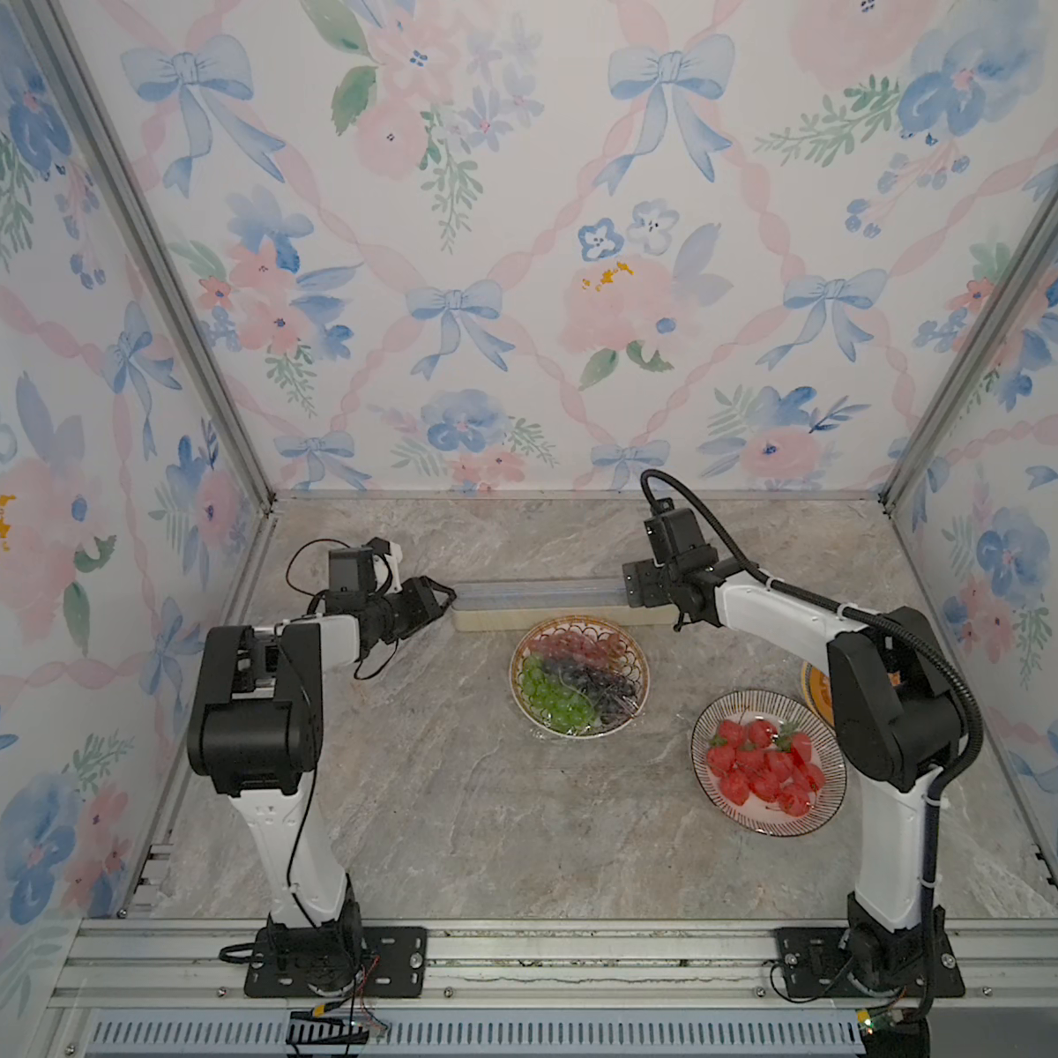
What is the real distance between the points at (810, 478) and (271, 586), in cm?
99.8
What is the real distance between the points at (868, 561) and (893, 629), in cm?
66.9
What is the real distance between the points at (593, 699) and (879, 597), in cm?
53.1
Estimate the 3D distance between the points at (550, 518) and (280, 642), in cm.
68.5
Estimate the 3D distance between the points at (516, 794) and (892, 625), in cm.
52.9
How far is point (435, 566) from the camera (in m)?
1.136
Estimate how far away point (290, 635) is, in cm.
56.7
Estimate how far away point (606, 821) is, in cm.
86.7
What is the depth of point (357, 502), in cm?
123.0
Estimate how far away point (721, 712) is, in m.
0.932
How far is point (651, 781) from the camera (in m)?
0.899
